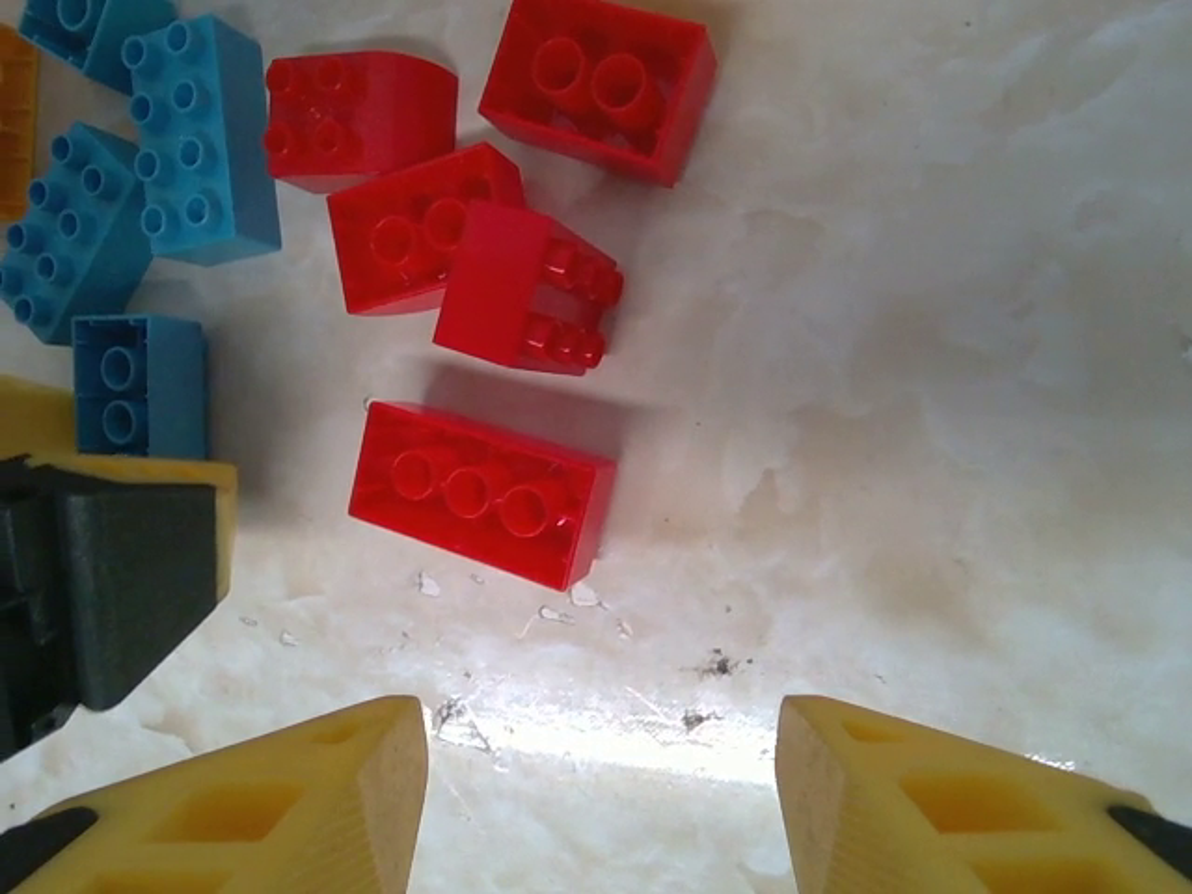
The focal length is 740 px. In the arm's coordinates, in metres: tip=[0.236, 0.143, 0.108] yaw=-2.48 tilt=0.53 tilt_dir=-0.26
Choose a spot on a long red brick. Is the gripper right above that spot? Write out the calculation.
Long red brick: pixel (481, 488)
Where the gripper would land: (726, 578)
Error right in the image ≈ -0.059 m
Error up in the image ≈ 0.023 m
Image right, in the arm's axes = (cos(yaw), sin(yaw)) = (cos(-2.48), sin(-2.48)) = (-0.789, -0.614)
Image up, in the arm's axes = (-sin(yaw), cos(yaw)) = (0.614, -0.789)
Move = error right * image right + error up * image up = -0.059 * (-0.789, -0.614) + 0.023 * (0.614, -0.789) = (0.061, 0.018) m
New position = tip + move = (0.236, 0.143) + (0.061, 0.018) = (0.297, 0.161) m
Distance to move = sqrt(0.061^2 + 0.018^2) = 0.064 m
Lined up (within 0.02 m)? 0.064 >= 0.02, so no
